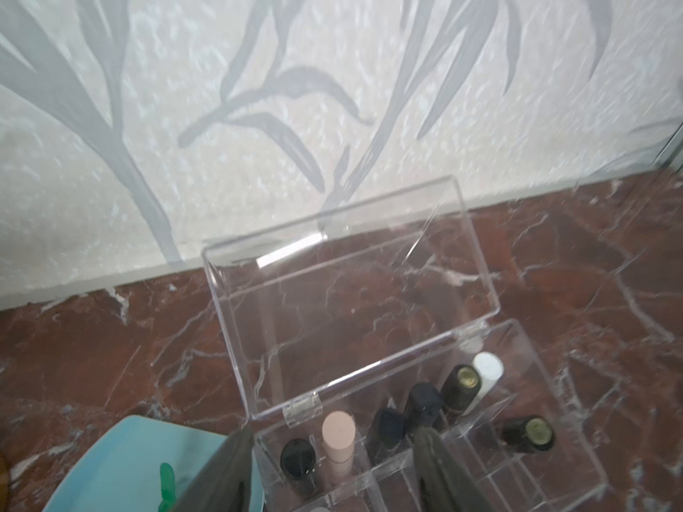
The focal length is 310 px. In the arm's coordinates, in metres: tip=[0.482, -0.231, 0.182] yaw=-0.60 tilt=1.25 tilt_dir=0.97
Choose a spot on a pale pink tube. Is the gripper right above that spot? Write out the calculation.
Pale pink tube: at (338, 442)
Going straight down, the gripper lands at: (333, 504)
Error right in the image ≈ 0.003 m
Error up in the image ≈ 0.024 m
Image right, in the arm's axes = (cos(yaw), sin(yaw)) = (cos(-0.60), sin(-0.60)) = (0.825, -0.565)
Image up, in the arm's axes = (-sin(yaw), cos(yaw)) = (0.565, 0.825)
Move = error right × image right + error up × image up = 0.003 × (0.825, -0.565) + 0.024 × (0.565, 0.825) = (0.016, 0.018) m
Goal = tip + move = (0.482, -0.231) + (0.016, 0.018) = (0.498, -0.213) m
Distance to move = √(0.016² + 0.018²) = 0.024 m
Lined up (within 0.02 m)? 0.024 ≥ 0.02, so no
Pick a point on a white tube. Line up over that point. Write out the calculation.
White tube: at (487, 373)
Going straight down, the gripper lands at: (333, 504)
Error right in the image ≈ 0.106 m
Error up in the image ≈ 0.070 m
Image right, in the arm's axes = (cos(yaw), sin(yaw)) = (cos(-0.60), sin(-0.60)) = (0.825, -0.565)
Image up, in the arm's axes = (-sin(yaw), cos(yaw)) = (0.565, 0.825)
Move = error right × image right + error up × image up = 0.106 × (0.825, -0.565) + 0.070 × (0.565, 0.825) = (0.127, -0.002) m
Goal = tip + move = (0.482, -0.231) + (0.127, -0.002) = (0.609, -0.233) m
Distance to move = √(0.127² + (-0.002)²) = 0.127 m
Already lined up (within 0.02 m)? 0.127 ≥ 0.02, so no
